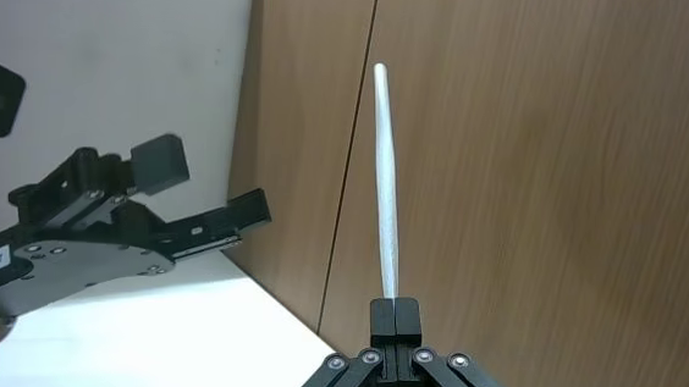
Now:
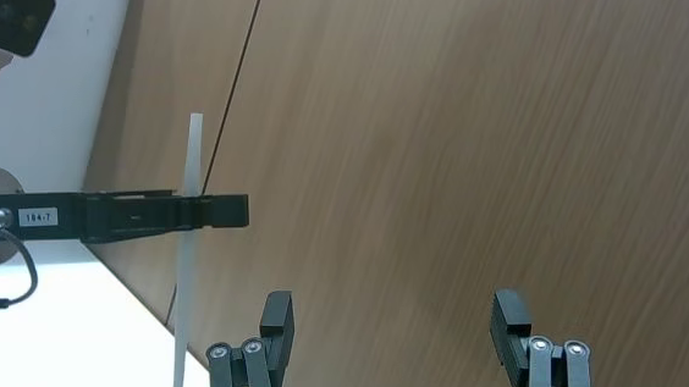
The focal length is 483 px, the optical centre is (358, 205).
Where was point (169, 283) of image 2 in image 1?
[316, 292]
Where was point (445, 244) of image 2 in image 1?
[627, 225]
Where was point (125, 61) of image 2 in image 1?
[251, 85]
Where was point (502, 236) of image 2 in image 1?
out of view
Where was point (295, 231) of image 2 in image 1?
[443, 228]
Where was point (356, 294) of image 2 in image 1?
[522, 290]
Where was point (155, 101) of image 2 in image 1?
[284, 118]
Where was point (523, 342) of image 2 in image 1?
on the gripper
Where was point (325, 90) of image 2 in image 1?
[460, 77]
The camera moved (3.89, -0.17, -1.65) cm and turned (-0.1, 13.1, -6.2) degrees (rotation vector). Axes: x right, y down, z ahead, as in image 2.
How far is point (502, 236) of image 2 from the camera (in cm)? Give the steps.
In image 1: out of view, so can't triangulate
Depth ~ 37.8 cm
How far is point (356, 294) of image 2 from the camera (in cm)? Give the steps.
In image 1: (522, 290)
Lens distortion: small
Corrected for the turn = (522, 290) rotated by (0.1, -13.1, 6.2) degrees = (397, 296)
Shift in x = 397 - 356 = 41 px
Pixels from centre = 397 - 358 = 39 px
Depth = (focal length * move right - pixels from centre * move ahead) / shift = (483 * 3.89 - 39 * (-1.65)) / 41 = (1878.87 - (-64.35)) / 41 = 1943.22 / 41 = 47.4 cm
